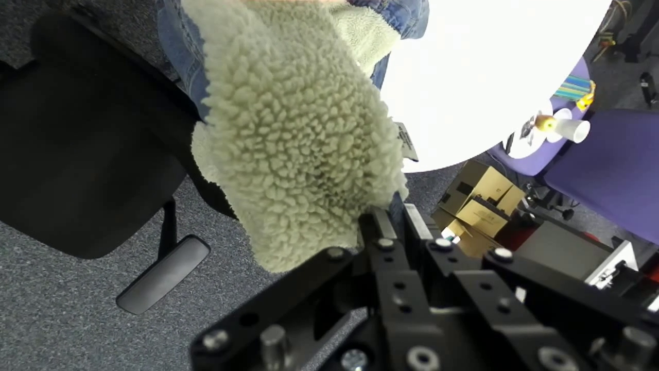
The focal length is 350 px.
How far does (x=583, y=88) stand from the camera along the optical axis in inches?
55.33

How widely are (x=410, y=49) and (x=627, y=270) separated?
187.2 cm

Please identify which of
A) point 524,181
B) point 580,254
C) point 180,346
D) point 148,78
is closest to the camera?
point 148,78

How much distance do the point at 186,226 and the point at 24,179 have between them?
0.749 meters

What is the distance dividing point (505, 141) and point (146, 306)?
1.322 meters

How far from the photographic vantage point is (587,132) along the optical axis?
1406 millimetres

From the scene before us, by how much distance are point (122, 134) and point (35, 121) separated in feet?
0.582

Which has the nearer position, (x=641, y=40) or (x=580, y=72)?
(x=580, y=72)

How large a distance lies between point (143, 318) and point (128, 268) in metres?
0.291

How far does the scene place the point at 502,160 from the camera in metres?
1.437

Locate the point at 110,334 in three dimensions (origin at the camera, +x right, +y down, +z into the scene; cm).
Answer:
(-98.2, 68.9, 162.5)

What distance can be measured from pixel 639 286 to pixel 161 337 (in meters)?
2.400

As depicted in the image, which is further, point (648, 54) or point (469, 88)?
point (648, 54)

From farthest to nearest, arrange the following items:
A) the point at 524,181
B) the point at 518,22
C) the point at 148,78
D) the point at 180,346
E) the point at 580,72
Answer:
the point at 524,181 > the point at 180,346 > the point at 580,72 > the point at 518,22 > the point at 148,78

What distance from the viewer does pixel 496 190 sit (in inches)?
84.16

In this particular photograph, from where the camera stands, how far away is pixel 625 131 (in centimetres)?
140.3

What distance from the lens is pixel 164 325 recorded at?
5.647 ft

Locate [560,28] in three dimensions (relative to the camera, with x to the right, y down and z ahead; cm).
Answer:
(67.0, -44.4, 100.1)

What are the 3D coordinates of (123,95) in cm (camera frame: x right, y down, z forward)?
(-25.1, -11.3, 44.1)

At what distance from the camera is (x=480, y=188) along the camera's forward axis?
2065 mm

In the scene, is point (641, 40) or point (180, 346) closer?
point (180, 346)

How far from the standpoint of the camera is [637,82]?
252.8 cm

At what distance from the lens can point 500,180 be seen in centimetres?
211.0
